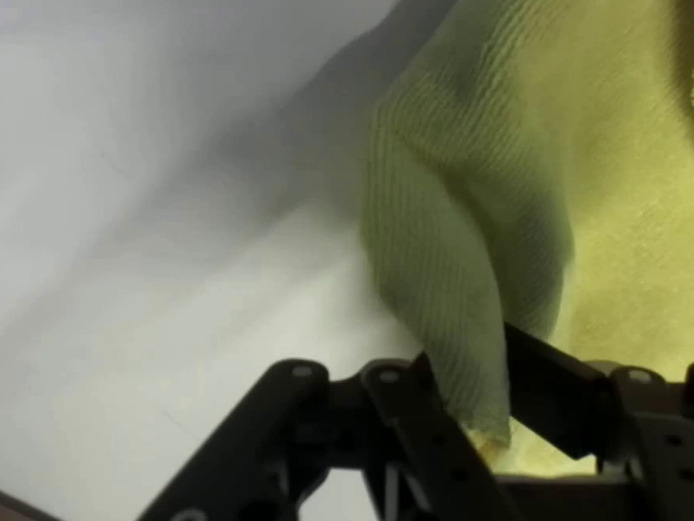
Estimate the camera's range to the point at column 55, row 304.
I'd estimate 0.179 metres.
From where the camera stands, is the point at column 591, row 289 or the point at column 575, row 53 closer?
The point at column 575, row 53 is nearer the lens.
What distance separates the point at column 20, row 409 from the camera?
0.193 metres from the camera.
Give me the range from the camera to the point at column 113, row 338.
0.186 metres from the camera.
